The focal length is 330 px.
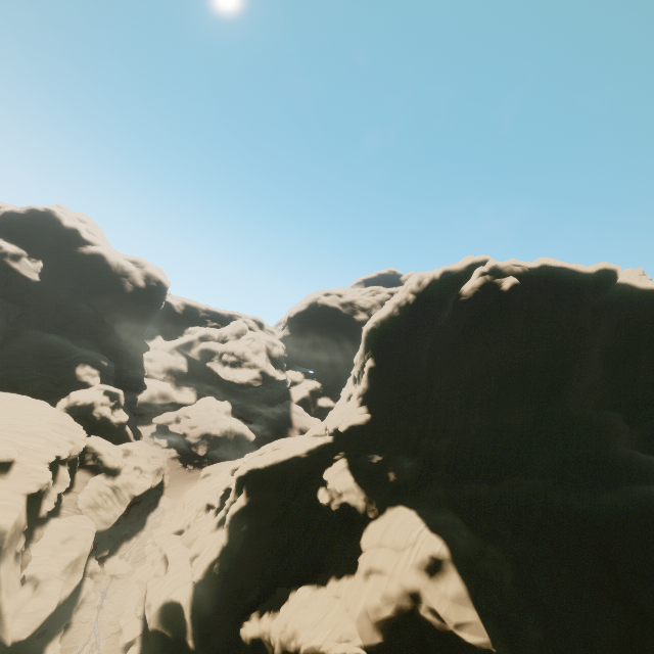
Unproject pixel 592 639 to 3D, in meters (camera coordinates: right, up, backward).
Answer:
(16.74, -19.71, -20.64)

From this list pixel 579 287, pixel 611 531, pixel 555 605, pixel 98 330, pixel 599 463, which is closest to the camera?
pixel 555 605

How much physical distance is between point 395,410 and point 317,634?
18.9m

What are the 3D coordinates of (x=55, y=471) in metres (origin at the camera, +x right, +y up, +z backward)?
(-29.04, -15.48, -35.00)

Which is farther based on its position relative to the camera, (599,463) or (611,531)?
(599,463)

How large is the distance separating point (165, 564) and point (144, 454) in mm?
19838

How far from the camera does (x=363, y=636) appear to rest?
21125 millimetres

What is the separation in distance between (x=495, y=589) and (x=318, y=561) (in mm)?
13690

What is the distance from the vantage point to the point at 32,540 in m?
29.5

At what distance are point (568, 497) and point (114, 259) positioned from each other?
292 feet

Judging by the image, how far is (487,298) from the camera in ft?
98.0

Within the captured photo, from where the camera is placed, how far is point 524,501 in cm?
2702

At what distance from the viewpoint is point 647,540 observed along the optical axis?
23.3 meters

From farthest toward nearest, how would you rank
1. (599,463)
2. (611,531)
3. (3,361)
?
(3,361) → (599,463) → (611,531)

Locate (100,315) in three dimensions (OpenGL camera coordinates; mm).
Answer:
(-46766, 2428, -67562)

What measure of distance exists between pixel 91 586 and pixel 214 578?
1395 cm

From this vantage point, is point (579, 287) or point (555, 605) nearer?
point (555, 605)

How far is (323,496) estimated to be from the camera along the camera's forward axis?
29219 mm

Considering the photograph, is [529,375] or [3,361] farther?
[3,361]

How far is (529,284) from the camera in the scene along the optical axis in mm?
29969

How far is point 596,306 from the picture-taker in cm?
3222

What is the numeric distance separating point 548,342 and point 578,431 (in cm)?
814

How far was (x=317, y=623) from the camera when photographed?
72.8ft
